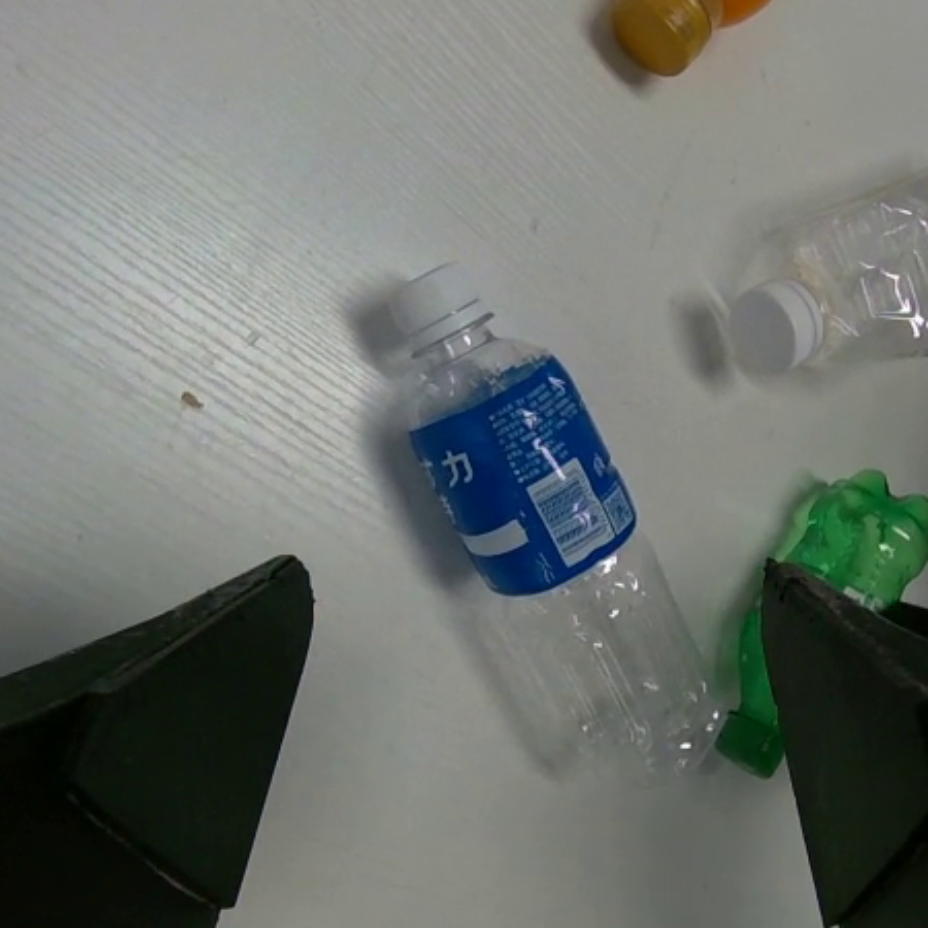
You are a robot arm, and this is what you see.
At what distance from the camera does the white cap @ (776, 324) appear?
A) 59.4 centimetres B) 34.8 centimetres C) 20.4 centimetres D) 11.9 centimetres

B

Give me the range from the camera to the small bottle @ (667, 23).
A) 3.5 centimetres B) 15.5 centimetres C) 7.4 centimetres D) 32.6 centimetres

D

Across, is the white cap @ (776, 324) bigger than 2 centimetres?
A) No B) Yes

B

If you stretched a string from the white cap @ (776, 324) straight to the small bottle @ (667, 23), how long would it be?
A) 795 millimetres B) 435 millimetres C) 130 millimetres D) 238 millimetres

C

